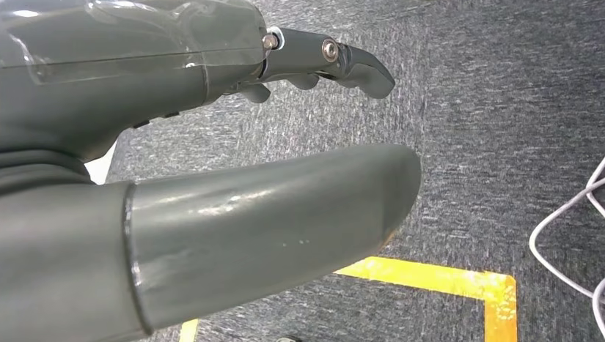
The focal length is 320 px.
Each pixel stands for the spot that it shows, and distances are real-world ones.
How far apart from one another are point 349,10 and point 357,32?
0.267ft

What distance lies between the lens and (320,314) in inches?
25.27

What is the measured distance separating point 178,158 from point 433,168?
2.383 ft

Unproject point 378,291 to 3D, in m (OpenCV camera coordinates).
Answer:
(0.144, 0.230, 0.606)

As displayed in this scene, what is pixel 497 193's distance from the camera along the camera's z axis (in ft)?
1.840

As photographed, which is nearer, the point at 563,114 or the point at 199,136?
the point at 563,114

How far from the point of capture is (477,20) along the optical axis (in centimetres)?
66.8

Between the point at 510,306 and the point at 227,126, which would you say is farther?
the point at 227,126

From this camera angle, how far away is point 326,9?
0.867m

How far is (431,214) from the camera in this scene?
0.601 m

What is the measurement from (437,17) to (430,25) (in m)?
0.025

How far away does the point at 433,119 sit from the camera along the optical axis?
2.133 ft

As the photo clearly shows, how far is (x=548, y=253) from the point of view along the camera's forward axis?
0.505 metres

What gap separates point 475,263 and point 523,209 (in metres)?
0.122

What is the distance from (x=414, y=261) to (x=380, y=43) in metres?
0.507

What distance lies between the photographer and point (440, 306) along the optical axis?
1.812 ft

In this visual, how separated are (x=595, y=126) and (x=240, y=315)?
775 millimetres

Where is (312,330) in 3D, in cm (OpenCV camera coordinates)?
(1.9, 32.3, 64.0)

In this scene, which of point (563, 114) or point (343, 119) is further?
point (343, 119)

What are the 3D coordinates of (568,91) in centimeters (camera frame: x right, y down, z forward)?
(47.2, -14.2, 55.5)

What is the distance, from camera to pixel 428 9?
2.388 ft
